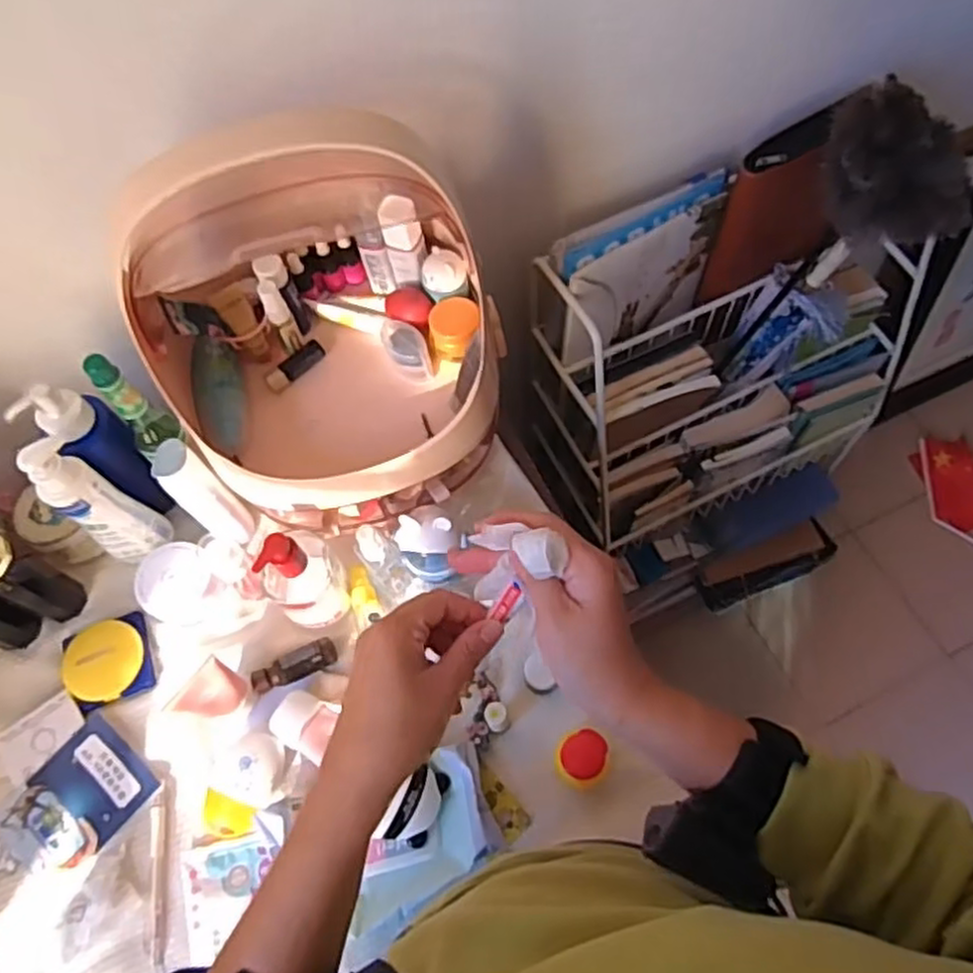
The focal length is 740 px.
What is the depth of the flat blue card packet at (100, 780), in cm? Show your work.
Endpoints: (130, 745), (37, 842)
Physical size ≈ 12.5 cm
Size in the image = √((130 − 37)² + (842 − 745)²) = 134 px
Distance from the camera = focal length × physical size / size in the image = 740 × 12.5 / 134 = 69.0 cm
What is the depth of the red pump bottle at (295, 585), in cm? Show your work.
Endpoints: (251, 575), (345, 575)
Physical size ≈ 8.8 cm
Size in the image = 345 − 251 = 94 px
Distance from the camera = focal length × physical size / size in the image = 740 × 8.8 / 94 = 69.3 cm
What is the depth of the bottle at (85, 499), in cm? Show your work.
Endpoints: (20, 450), (155, 550)
Physical size ≈ 15.7 cm
Size in the image = √((155 − 20)² + (550 − 450)²) = 168 px
Distance from the camera = focal length × physical size / size in the image = 740 × 15.7 / 168 = 69.2 cm
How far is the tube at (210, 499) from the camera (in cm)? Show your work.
Endpoints: (158, 447), (248, 543)
Physical size ≈ 12.7 cm
Size in the image = √((248 − 158)² + (543 − 447)²) = 132 px
Distance from the camera = focal length × physical size / size in the image = 740 × 12.7 / 132 = 71.2 cm
